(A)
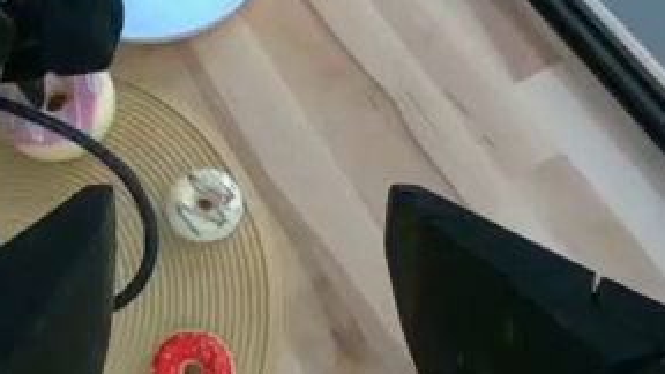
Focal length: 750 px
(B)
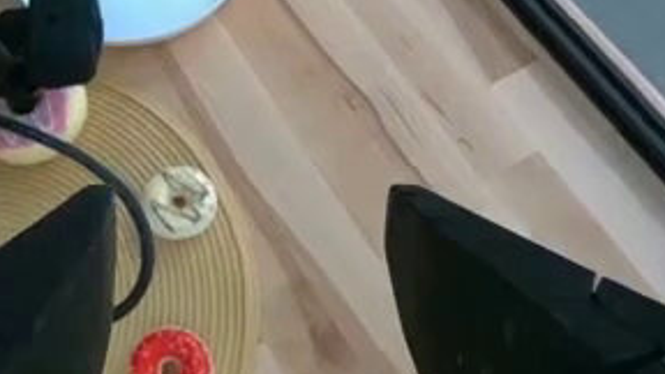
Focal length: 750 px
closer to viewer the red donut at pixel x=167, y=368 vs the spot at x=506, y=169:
red donut at pixel x=167, y=368
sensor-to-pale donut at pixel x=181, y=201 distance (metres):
0.484
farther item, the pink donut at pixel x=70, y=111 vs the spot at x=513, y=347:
pink donut at pixel x=70, y=111
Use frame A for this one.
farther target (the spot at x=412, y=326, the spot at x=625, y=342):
spot at x=412, y=326
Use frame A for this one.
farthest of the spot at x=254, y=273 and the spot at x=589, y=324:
spot at x=254, y=273
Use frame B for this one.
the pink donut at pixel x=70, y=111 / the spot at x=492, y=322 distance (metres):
0.444
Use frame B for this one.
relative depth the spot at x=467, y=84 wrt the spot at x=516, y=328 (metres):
0.465
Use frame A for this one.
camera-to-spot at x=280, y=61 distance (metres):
0.542
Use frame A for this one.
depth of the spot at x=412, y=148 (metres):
0.524
